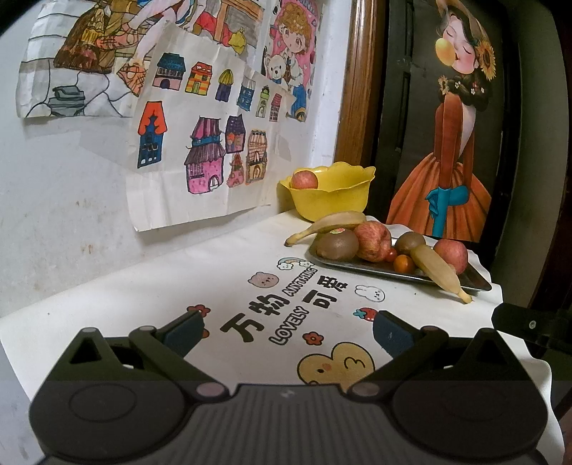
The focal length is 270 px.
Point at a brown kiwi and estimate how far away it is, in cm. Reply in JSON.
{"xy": [340, 244], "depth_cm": 37.0}
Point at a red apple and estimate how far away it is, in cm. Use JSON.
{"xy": [302, 180], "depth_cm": 58.7}
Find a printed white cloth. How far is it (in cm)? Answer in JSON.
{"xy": [286, 318], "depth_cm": 25.1}
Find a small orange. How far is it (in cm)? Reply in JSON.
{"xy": [404, 264], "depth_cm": 36.9}
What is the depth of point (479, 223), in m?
1.057
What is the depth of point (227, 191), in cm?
41.7
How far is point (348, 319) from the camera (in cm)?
26.2
